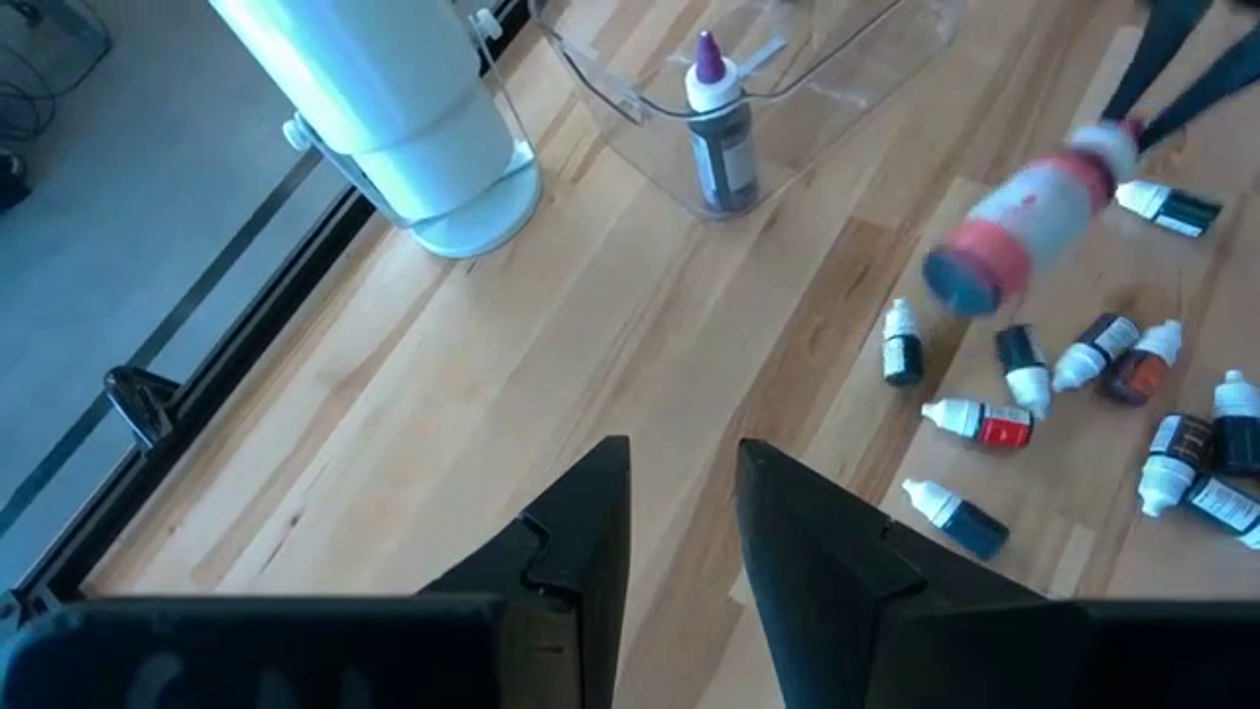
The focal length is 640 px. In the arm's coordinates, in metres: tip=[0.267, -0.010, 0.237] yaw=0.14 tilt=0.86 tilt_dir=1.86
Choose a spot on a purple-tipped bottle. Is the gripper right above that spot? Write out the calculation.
Purple-tipped bottle: pixel (719, 127)
Going straight down, the gripper lands at: (741, 622)
Gap right in the picture ≈ 0.010 m (measured in the arm's xy plane; from this camera angle, the point appears left of the landing spot)
Gap up in the picture ≈ 0.239 m
Picture right, in the arm's axes = (cos(yaw), sin(yaw)) = (cos(0.14), sin(0.14)) = (0.990, 0.140)
Picture up, in the arm's axes = (-sin(yaw), cos(yaw)) = (-0.140, 0.990)
Move = gap right × picture right + gap up × picture up = 0.010 × (0.990, 0.140) + 0.239 × (-0.140, 0.990) = (-0.024, 0.238) m
Goal = tip + move = (0.267, -0.010) + (-0.024, 0.238) = (0.243, 0.228) m
Distance to move = √((-0.024)² + 0.238²) = 0.239 m
Lined up (within 0.02 m)? 0.239 ≥ 0.02, so no
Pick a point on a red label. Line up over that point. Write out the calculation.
Red label: pixel (1008, 422)
Going straight down, the gripper lands at: (741, 622)
Gap right in the picture ≈ 0.136 m
Gap up in the picture ≈ 0.083 m
Picture right, in the arm's axes = (cos(yaw), sin(yaw)) = (cos(0.14), sin(0.14)) = (0.990, 0.140)
Picture up, in the arm's axes = (-sin(yaw), cos(yaw)) = (-0.140, 0.990)
Move = gap right × picture right + gap up × picture up = 0.136 × (0.990, 0.140) + 0.083 × (-0.140, 0.990) = (0.123, 0.101) m
Goal = tip + move = (0.267, -0.010) + (0.123, 0.101) = (0.390, 0.091) m
Distance to move = √(0.123² + 0.101²) = 0.159 m
Lined up before the move (within 0.02 m)? 0.159 ≥ 0.02, so no
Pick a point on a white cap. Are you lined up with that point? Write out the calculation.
White cap: pixel (1227, 404)
Going straight down, the gripper lands at: (741, 622)
Gap right in the picture ≈ 0.229 m
Gap up in the picture ≈ 0.084 m
Picture right, in the arm's axes = (cos(yaw), sin(yaw)) = (cos(0.14), sin(0.14)) = (0.990, 0.140)
Picture up, in the arm's axes = (-sin(yaw), cos(yaw)) = (-0.140, 0.990)
Move = gap right × picture right + gap up × picture up = 0.229 × (0.990, 0.140) + 0.084 × (-0.140, 0.990) = (0.215, 0.115) m
Goal = tip + move = (0.267, -0.010) + (0.215, 0.115) = (0.482, 0.105) m
Distance to move = √(0.215² + 0.115²) = 0.244 m
Lined up (within 0.02 m)? 0.244 ≥ 0.02, so no
